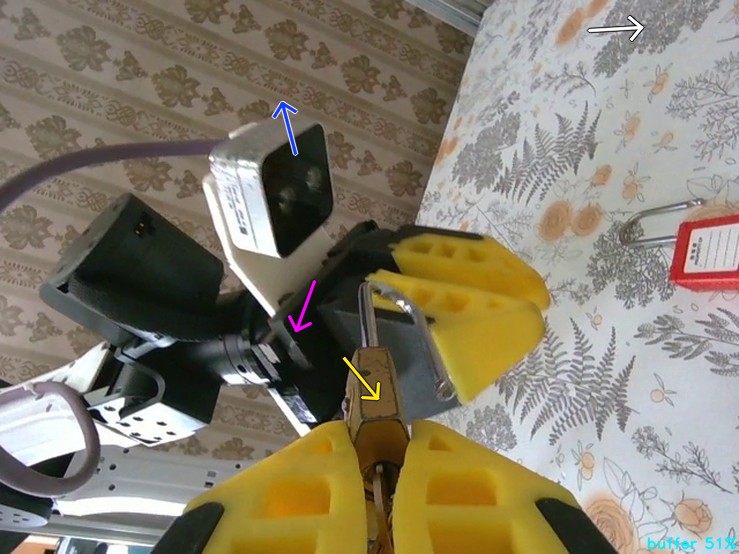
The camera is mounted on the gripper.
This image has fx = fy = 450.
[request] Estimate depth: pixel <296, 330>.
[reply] 17 centimeters.
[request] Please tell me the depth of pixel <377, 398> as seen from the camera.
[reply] 9 centimeters.
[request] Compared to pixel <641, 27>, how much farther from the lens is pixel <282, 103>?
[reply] 37 centimeters.
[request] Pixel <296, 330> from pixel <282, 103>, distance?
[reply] 67 centimeters.
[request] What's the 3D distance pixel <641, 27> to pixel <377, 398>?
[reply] 45 centimeters.
